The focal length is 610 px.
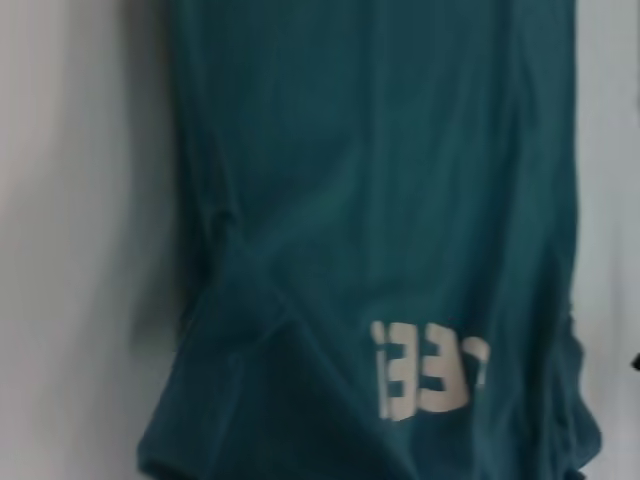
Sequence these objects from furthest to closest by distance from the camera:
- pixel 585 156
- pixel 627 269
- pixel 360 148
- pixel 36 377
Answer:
1. pixel 627 269
2. pixel 585 156
3. pixel 360 148
4. pixel 36 377

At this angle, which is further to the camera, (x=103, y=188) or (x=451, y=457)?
(x=451, y=457)

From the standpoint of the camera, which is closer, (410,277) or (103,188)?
(103,188)

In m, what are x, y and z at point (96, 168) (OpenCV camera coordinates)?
(-0.076, -0.027, 0.216)

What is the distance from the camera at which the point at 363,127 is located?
337 millimetres

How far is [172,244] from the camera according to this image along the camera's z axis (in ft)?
0.780

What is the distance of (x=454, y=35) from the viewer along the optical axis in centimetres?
42.8

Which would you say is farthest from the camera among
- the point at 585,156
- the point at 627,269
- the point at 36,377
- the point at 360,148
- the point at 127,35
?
the point at 627,269

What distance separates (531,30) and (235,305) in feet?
1.382

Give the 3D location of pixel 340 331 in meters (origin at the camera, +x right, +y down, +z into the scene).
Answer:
(0.013, 0.043, 0.299)

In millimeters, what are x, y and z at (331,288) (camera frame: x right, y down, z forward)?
(9, 22, 296)

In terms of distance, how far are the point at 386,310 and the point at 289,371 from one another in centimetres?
9.8

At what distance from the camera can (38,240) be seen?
0.199 metres

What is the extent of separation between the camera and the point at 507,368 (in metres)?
0.443

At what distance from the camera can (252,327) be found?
249 mm

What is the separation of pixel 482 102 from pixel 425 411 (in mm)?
232

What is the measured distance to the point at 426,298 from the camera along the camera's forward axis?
0.378 meters

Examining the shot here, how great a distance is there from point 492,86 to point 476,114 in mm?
39

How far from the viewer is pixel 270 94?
0.282 metres

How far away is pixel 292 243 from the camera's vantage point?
0.274 meters

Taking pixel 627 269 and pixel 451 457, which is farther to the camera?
pixel 627 269

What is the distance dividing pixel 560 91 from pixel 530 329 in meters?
0.237

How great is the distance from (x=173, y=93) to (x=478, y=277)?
26.2cm
